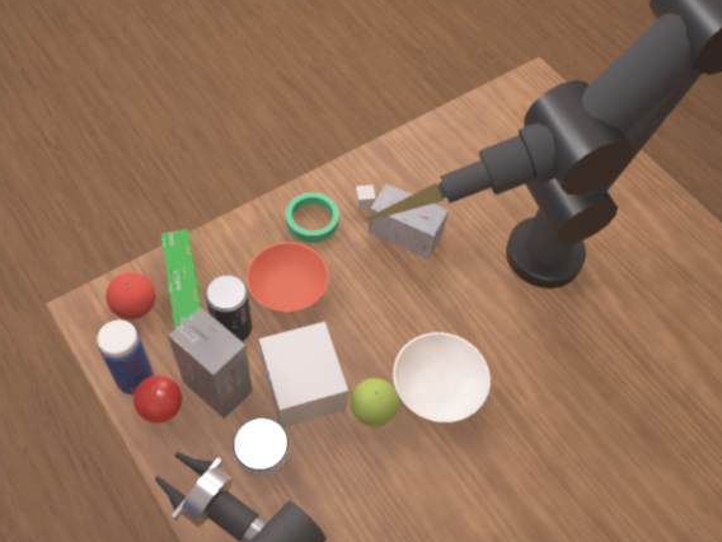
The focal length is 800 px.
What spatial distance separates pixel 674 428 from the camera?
4.260ft

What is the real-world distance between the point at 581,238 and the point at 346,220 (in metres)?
0.425

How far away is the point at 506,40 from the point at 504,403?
1704mm

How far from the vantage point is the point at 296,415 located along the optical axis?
4.056 feet

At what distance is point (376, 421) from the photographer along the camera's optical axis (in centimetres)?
122.7

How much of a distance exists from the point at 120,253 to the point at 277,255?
88.8 cm

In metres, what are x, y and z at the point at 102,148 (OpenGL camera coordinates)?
(-0.753, 0.357, -2.334)

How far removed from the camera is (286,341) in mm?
1257

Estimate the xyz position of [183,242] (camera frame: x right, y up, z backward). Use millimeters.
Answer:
(-309, 50, -1395)

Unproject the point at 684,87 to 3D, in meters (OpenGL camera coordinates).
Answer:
(0.438, 0.248, -1.081)

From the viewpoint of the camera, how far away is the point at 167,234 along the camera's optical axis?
1401 millimetres

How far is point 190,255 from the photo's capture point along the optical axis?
1382 millimetres

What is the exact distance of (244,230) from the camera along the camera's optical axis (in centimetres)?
145.7

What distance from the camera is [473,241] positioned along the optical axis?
1.473 meters

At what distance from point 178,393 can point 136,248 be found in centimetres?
101.1

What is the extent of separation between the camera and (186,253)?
138.3 centimetres

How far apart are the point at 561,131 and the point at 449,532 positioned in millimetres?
603
